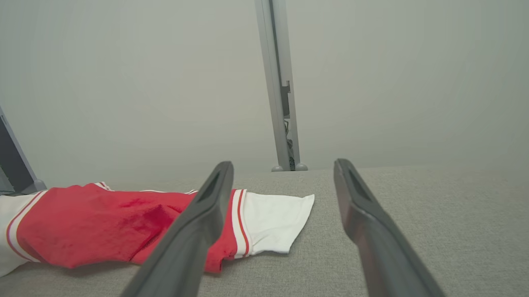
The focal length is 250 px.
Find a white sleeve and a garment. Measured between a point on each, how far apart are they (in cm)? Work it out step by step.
White sleeve: at (277, 213), depth: about 34.2 cm
Garment: at (71, 227), depth: about 27.4 cm
Gap across the image: about 22.9 cm
Depth gap = 34.2 - 27.4 = 6.8 cm
Straight-line distance = sqrt(gap across the image^2 + depth gap^2) = sqrt(22.9^2 + 6.8^2) = 23.9 cm
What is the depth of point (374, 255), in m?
0.069
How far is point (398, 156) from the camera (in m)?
0.717
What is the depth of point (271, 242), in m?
0.283
